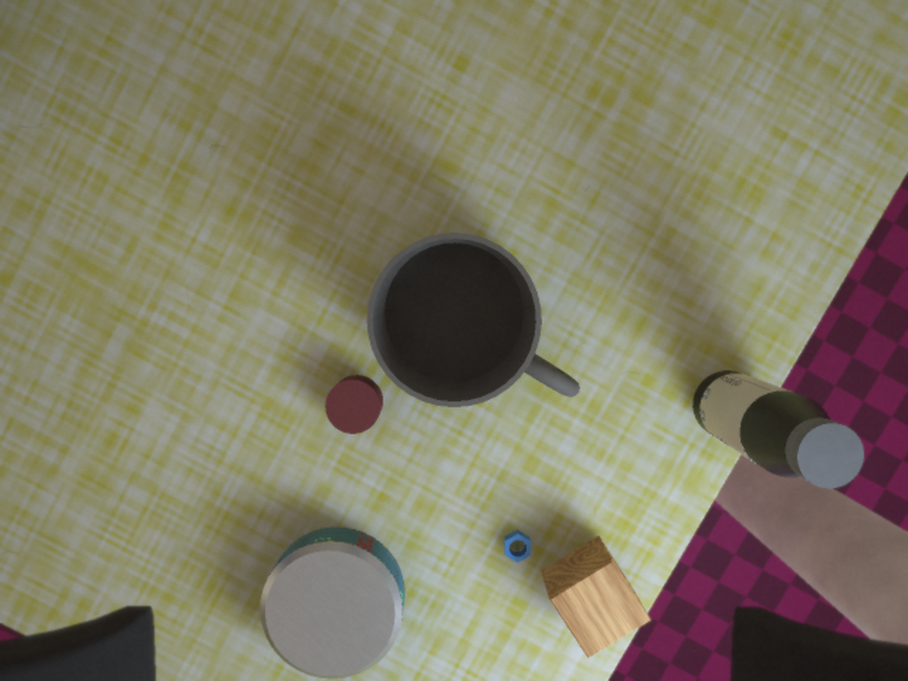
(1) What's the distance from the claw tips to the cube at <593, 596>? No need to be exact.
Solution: 36 centimeters
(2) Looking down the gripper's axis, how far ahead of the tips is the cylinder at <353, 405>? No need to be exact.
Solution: 34 centimeters
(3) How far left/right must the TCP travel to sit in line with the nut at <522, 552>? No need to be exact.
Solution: 5 centimeters right
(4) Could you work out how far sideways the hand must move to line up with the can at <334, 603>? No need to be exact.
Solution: 7 centimeters left
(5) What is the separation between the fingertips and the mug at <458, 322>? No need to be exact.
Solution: 36 centimeters
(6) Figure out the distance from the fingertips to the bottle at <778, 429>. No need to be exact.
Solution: 30 centimeters
